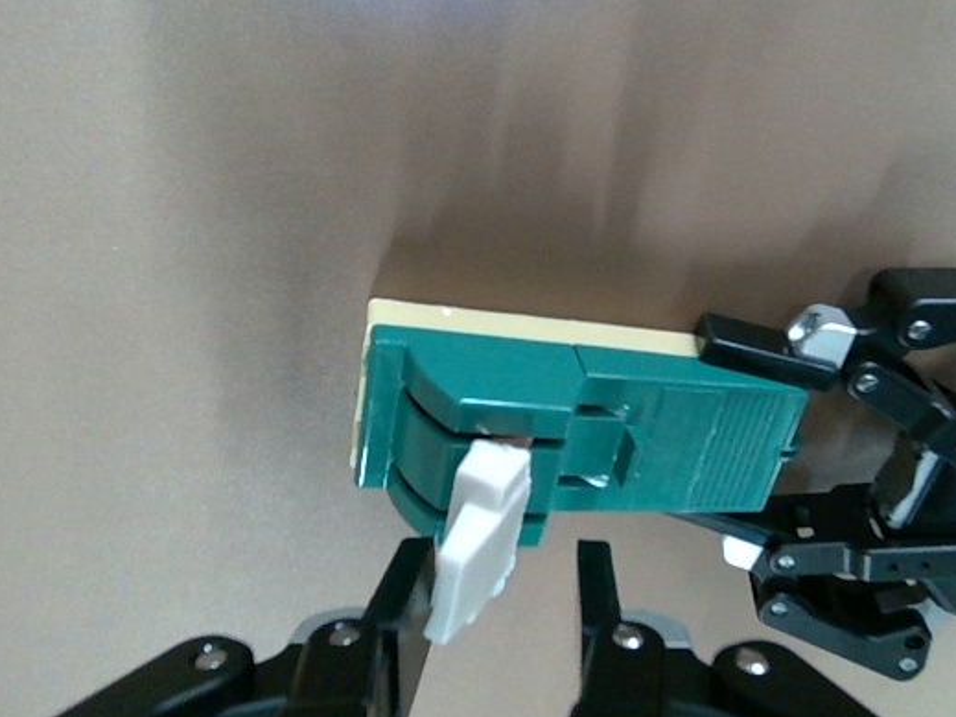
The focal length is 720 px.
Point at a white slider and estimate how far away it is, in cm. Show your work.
Location: (492, 478)
Edge pixels: (461, 627), (501, 444)
Size in pixels = sqrt((501 - 461)**2 + (627 - 444)**2) = 187 px
Physical size ~ 3.9 cm
Distance = focal length * physical size / size in pixels = 720 * 3.9 / 187 = 15.0 cm
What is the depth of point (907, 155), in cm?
20.2
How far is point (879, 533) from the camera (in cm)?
21.5
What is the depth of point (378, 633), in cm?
12.0
